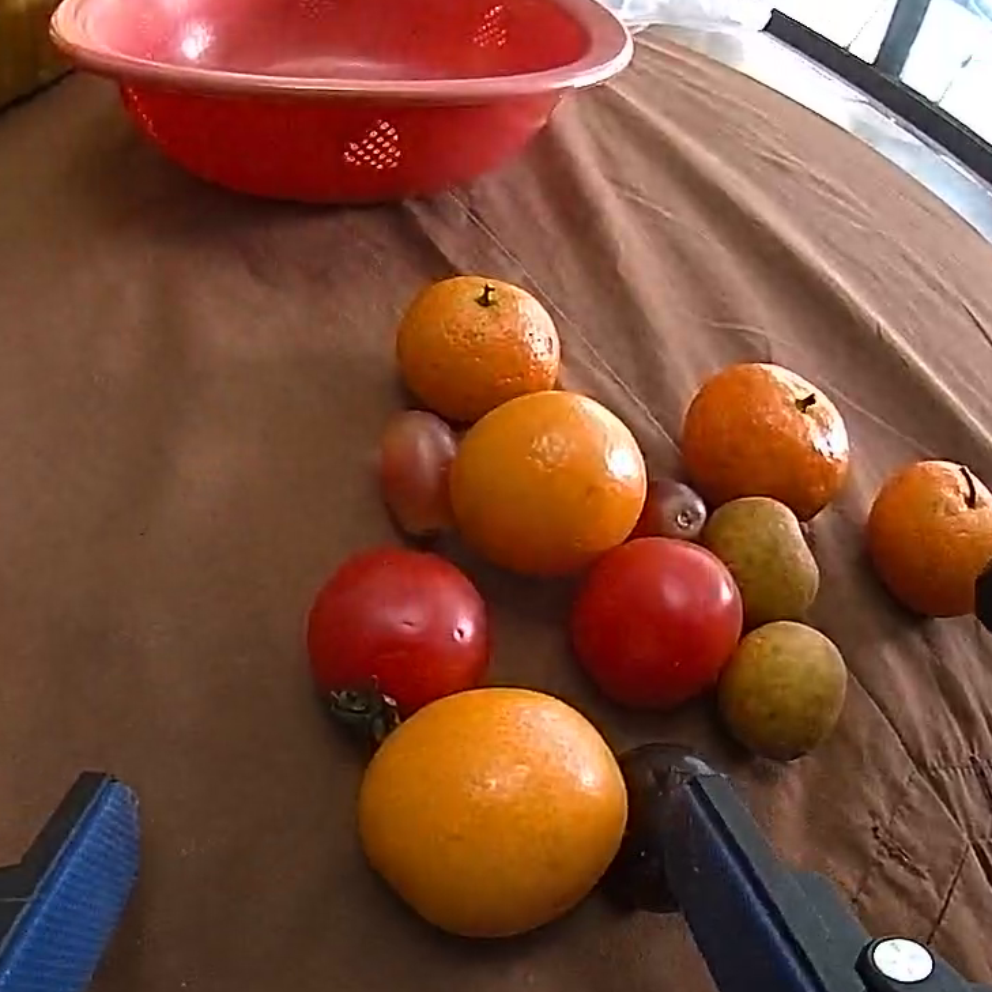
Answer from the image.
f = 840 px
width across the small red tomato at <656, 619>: 3.2 cm
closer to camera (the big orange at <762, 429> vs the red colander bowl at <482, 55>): the big orange
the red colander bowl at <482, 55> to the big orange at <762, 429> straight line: 22.8 cm
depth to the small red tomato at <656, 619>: 14.3 cm
